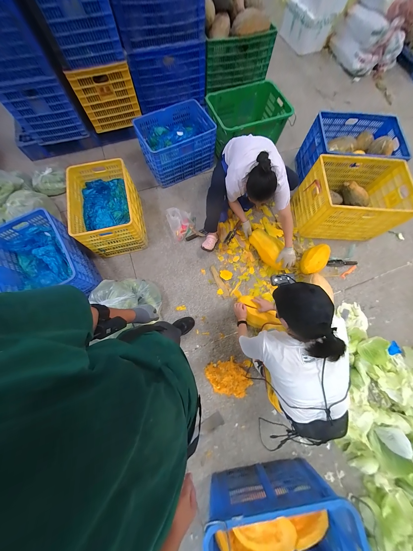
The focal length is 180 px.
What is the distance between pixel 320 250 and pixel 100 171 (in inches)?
76.42

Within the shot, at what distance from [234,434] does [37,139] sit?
125.65 inches

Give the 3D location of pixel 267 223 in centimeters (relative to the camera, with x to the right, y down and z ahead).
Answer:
(55.9, -47.5, 163.8)

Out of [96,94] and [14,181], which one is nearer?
[14,181]

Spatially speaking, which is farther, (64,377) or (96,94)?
(96,94)

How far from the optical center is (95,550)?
149 mm

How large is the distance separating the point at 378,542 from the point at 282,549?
0.54 metres

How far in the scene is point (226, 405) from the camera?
118.8cm

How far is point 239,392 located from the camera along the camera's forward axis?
3.920 feet

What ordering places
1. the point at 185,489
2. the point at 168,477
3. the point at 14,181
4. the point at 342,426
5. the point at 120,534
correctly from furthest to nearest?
the point at 14,181
the point at 342,426
the point at 185,489
the point at 168,477
the point at 120,534

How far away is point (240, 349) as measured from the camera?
1271mm

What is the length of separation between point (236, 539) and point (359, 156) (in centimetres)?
259.7

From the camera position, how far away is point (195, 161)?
6.010 feet

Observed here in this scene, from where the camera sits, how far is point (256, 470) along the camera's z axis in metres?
1.04

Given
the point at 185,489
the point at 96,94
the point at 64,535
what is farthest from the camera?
the point at 96,94

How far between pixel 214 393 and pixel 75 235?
1.42 metres

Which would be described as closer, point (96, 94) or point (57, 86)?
point (57, 86)

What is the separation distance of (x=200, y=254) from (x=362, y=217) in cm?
126.3

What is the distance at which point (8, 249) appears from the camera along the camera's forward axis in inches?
48.61

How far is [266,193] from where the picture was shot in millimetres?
1043

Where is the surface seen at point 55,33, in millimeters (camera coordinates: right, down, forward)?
(-1012, -1620, 1189)

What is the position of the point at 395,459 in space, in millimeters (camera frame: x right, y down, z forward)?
(1126, 1097, 1060)

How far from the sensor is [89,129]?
197.7 cm
